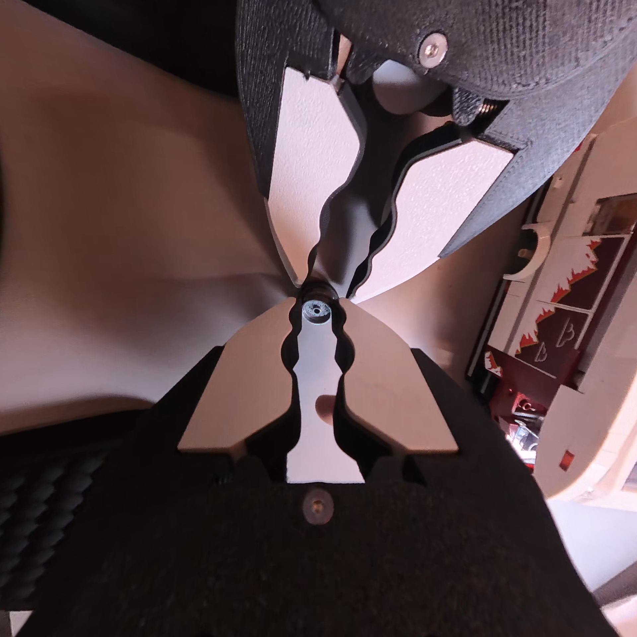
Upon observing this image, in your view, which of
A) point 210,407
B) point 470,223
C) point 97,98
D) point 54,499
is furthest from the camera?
point 54,499

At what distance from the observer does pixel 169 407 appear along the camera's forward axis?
0.239 ft

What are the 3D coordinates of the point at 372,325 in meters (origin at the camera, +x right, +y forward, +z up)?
(0.021, 0.106, -0.003)

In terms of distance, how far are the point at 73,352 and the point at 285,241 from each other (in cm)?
14.7

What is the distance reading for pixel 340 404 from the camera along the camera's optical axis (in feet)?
0.24

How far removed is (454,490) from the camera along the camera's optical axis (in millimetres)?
56

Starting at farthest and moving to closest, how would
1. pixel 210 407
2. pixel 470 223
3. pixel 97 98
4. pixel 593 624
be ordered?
pixel 97 98 → pixel 470 223 → pixel 210 407 → pixel 593 624

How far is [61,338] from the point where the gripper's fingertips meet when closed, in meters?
0.15

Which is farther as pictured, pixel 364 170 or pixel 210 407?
pixel 364 170

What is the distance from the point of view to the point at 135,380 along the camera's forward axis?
0.543 feet

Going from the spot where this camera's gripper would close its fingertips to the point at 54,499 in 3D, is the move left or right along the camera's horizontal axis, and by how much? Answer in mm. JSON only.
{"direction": "left", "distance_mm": 156}

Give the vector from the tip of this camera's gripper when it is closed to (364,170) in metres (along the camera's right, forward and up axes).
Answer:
(0.026, 0.001, 0.072)

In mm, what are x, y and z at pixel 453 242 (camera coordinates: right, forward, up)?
(51, 102, 29)

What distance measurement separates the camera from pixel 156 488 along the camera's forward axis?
0.183 ft

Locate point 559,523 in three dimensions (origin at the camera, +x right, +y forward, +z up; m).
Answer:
(0.201, 0.222, -0.171)

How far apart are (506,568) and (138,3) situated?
0.20m

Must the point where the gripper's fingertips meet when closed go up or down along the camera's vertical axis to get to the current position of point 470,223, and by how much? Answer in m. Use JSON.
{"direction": "up", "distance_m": 0.026}

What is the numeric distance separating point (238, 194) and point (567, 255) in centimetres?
16.7

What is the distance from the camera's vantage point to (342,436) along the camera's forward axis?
0.07 metres

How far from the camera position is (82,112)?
0.13 meters

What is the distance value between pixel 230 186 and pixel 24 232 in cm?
11.1

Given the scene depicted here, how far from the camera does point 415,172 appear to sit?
0.281 feet

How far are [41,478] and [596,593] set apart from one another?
0.46m

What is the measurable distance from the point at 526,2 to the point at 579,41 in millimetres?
14

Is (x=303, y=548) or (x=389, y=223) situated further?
(x=389, y=223)

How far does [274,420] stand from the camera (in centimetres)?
6.9
